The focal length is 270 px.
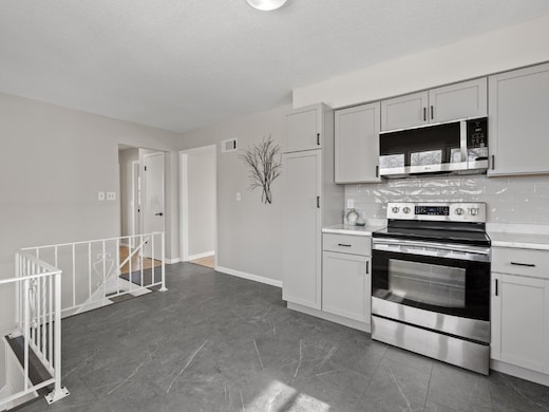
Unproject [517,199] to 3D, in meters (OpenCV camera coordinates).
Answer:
(1.99, -0.06, 2.33)

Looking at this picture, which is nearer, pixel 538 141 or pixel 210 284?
pixel 538 141

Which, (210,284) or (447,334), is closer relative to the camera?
(447,334)

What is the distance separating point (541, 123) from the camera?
6.79 ft

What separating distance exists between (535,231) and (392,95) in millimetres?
1620

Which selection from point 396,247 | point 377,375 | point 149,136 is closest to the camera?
point 377,375

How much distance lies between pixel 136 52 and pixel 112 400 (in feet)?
8.68

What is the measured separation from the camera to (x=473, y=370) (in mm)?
2042

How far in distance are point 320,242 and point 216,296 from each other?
5.15ft

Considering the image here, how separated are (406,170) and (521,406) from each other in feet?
5.78

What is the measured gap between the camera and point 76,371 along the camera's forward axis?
1.95m

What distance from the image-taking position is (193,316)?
288cm

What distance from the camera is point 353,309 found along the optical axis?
2.62m

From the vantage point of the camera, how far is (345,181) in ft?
9.61

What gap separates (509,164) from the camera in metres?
2.18

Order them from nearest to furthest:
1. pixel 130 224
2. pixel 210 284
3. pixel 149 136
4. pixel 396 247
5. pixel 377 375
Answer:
pixel 377 375, pixel 396 247, pixel 210 284, pixel 149 136, pixel 130 224

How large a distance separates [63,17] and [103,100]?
1.71m

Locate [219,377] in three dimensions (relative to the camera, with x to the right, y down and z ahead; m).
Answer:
(-0.40, 1.21, 1.91)

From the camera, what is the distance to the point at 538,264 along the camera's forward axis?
1872 mm

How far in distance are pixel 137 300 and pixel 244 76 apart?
9.56ft

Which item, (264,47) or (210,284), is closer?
(264,47)

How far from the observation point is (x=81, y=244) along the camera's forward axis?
3686 mm

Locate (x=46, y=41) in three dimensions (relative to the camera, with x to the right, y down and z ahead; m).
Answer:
(-1.84, -1.32, 2.10)
